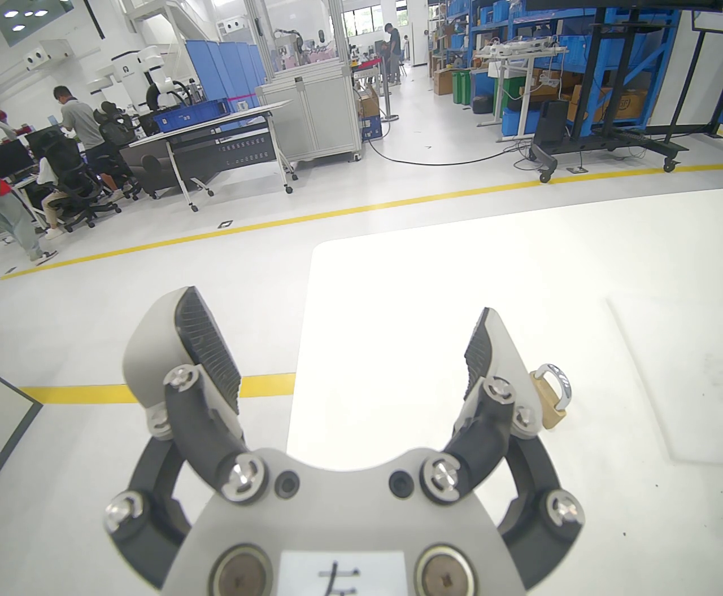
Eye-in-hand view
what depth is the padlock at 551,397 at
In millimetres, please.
Approx. 248 mm
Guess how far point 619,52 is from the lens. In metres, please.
Approx. 1.743 m
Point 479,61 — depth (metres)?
Approx. 3.620 m
